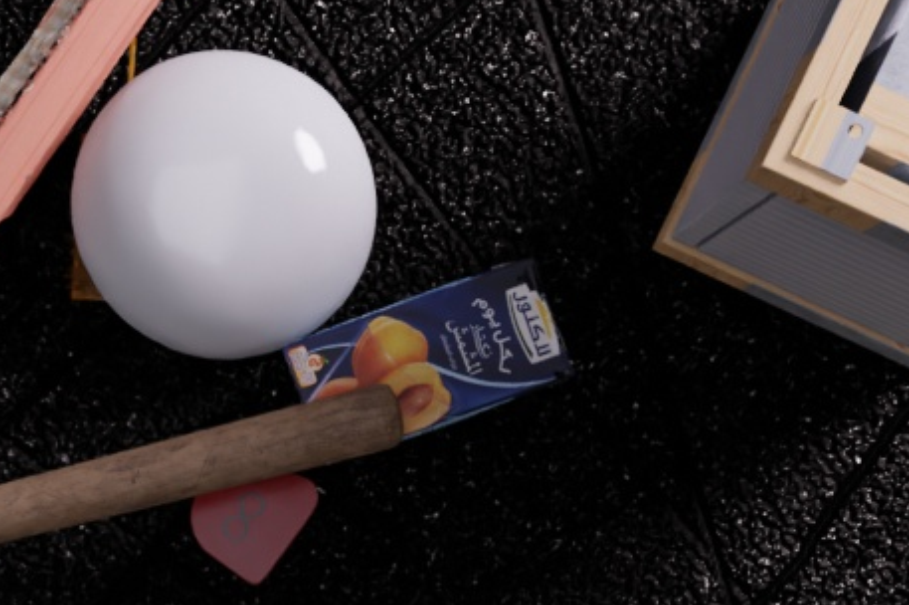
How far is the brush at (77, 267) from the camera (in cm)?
90.0
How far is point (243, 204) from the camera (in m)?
0.850
